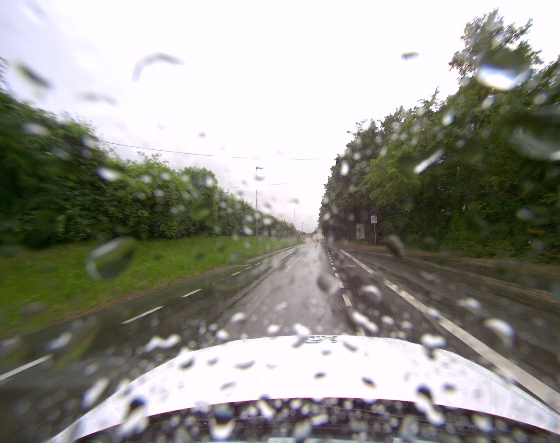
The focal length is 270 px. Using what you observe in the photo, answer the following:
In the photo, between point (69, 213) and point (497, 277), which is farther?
point (69, 213)

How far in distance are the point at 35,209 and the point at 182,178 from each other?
25.7ft

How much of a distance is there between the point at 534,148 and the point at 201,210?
53.1ft

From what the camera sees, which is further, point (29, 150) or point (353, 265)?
point (353, 265)

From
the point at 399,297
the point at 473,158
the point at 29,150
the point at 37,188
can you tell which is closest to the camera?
the point at 399,297

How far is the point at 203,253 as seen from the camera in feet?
46.0

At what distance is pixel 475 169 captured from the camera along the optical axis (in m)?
10.8

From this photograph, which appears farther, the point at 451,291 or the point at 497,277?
the point at 497,277

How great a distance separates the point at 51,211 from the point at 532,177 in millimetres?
15218

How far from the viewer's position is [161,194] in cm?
1242

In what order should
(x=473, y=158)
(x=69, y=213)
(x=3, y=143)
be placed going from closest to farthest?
(x=3, y=143)
(x=69, y=213)
(x=473, y=158)

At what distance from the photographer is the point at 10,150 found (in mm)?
6754

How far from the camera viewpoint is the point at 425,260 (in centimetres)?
1260

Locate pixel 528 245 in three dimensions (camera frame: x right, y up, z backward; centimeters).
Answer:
(951, -89, -930)

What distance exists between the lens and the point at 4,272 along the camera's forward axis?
6543 millimetres

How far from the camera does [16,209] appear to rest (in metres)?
7.15

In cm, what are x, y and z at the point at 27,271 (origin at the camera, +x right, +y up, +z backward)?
(-568, -114, -688)

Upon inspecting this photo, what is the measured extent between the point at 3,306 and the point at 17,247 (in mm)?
2756

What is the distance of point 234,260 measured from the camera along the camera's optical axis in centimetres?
1586

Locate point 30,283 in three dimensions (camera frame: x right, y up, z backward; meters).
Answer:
(-5.33, -1.33, -6.52)

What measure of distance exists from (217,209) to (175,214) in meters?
5.00

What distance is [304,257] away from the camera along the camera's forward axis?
1855 centimetres

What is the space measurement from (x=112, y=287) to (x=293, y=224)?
68757mm
